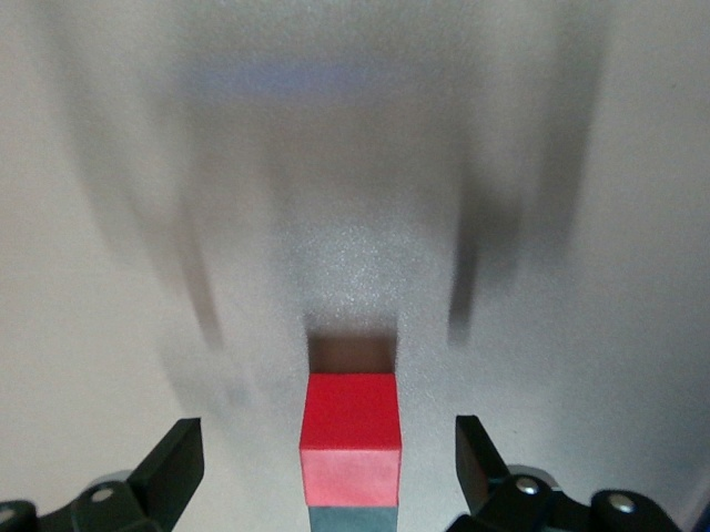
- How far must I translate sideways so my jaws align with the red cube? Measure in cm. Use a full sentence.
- The left/right displacement of the red cube relative to the tool tip is 0.8 cm to the right.
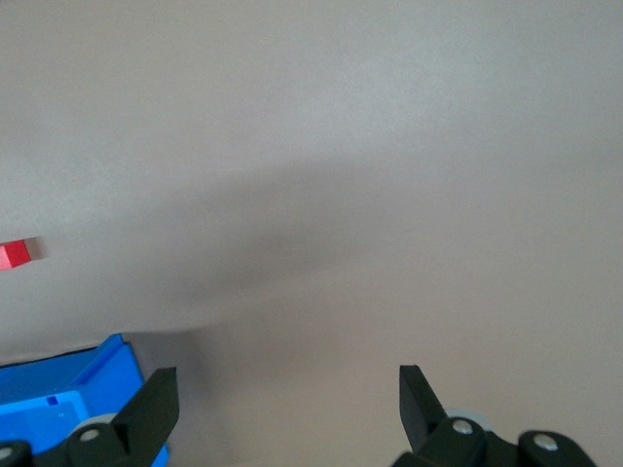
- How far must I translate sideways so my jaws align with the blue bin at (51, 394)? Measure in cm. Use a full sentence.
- The left/right displacement of the blue bin relative to the tool tip is 30.7 cm to the left.
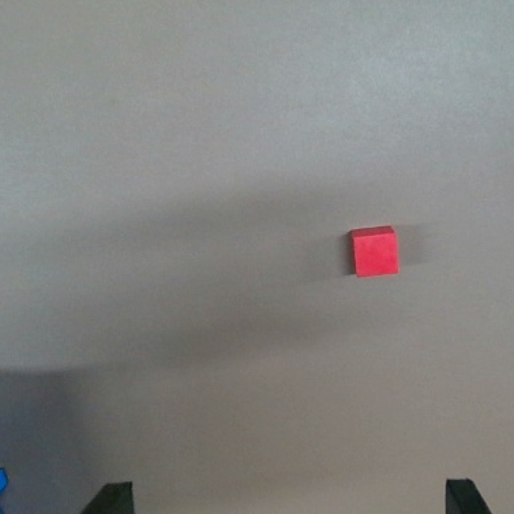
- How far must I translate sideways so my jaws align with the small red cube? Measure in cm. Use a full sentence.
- The left/right displacement of the small red cube relative to the tool tip is 5.4 cm to the right.
